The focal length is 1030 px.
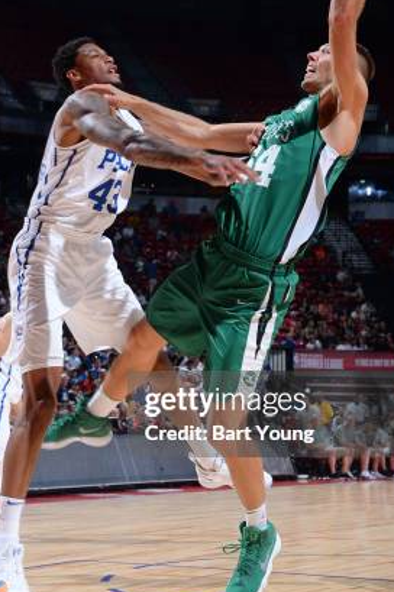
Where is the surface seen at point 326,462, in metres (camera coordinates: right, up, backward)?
(1.95, -2.50, -15.61)

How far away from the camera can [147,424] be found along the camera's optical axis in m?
12.8

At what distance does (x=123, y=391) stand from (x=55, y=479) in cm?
777

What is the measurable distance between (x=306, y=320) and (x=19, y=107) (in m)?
7.66

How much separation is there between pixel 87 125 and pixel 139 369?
1093 millimetres

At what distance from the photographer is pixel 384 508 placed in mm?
11008

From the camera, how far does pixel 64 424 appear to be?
15.9 feet

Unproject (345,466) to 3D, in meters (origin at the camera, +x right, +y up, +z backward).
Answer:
(2.22, -2.55, -15.50)

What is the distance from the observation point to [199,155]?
11.6 feet

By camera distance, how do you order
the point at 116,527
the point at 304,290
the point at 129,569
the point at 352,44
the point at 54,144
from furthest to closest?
the point at 304,290, the point at 116,527, the point at 129,569, the point at 54,144, the point at 352,44

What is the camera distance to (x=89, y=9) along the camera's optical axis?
25243mm

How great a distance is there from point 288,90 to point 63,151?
2154 centimetres

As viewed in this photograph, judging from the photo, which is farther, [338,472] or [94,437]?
[338,472]

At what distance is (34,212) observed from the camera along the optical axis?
15.7 ft

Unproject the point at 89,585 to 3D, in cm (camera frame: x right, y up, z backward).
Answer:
(-62, -167, -602)

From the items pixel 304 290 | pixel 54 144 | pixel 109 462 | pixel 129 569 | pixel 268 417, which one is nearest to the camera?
pixel 54 144

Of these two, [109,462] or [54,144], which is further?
[109,462]

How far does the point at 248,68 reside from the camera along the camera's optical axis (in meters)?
26.0

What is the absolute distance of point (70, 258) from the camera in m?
4.74

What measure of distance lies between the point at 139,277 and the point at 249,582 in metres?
15.2

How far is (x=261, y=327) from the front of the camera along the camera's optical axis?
4.09 metres

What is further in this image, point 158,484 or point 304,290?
point 304,290

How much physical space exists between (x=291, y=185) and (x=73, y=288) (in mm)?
1213
